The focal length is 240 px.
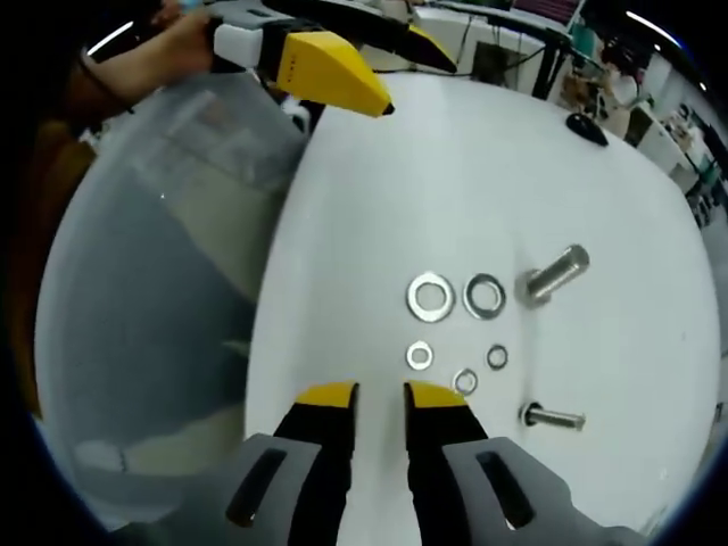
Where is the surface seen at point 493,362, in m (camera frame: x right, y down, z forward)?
(0.083, 0.059, 0.146)

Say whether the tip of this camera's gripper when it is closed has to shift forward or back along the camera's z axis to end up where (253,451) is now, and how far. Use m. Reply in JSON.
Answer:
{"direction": "back", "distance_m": 0.075}

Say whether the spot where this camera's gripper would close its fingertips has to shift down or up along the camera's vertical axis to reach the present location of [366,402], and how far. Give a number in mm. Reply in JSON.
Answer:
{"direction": "down", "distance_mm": 20}

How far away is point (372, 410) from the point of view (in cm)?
14.2

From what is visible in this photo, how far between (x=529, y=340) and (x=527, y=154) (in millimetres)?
224

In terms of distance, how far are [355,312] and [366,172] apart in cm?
13.5

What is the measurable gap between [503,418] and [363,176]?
23.4 cm

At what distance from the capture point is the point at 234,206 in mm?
207

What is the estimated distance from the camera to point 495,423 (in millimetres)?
130

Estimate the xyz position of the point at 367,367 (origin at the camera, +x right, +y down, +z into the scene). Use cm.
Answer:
(-0.4, 6.0, 15.3)

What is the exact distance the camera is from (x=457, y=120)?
0.817 feet

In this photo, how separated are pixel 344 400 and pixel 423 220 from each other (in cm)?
15.3

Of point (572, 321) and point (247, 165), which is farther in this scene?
point (247, 165)

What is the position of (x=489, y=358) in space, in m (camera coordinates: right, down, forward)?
(0.081, 0.056, 0.147)

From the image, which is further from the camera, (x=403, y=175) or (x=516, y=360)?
(x=403, y=175)

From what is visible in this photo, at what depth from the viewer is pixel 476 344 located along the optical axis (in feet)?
0.500

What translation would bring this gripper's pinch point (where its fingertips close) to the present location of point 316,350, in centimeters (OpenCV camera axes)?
(-4.3, -1.1, 3.3)

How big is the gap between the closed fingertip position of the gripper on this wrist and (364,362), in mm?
31

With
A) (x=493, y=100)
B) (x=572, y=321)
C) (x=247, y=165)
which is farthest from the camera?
(x=493, y=100)

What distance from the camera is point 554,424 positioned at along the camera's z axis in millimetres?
92

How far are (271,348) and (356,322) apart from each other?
67 millimetres

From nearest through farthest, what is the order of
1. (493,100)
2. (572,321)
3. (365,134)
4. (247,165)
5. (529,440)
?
(529,440) → (572,321) → (247,165) → (365,134) → (493,100)

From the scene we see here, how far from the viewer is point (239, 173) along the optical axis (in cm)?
20.4

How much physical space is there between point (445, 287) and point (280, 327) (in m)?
0.124

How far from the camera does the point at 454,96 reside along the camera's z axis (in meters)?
0.278

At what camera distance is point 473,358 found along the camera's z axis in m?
0.149

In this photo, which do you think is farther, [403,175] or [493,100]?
[493,100]
